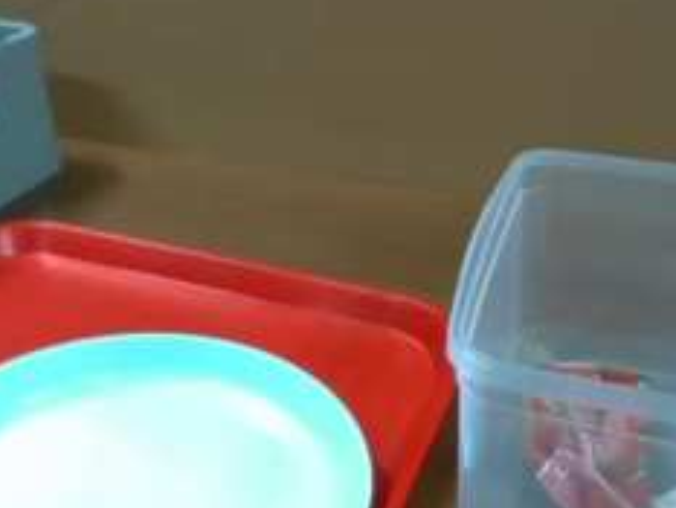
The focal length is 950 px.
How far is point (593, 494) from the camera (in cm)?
28.5
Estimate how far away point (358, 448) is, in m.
0.370
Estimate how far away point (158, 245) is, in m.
0.526
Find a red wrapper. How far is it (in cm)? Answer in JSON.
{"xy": [587, 451], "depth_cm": 27.5}
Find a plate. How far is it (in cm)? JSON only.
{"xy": [117, 500], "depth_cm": 36.1}
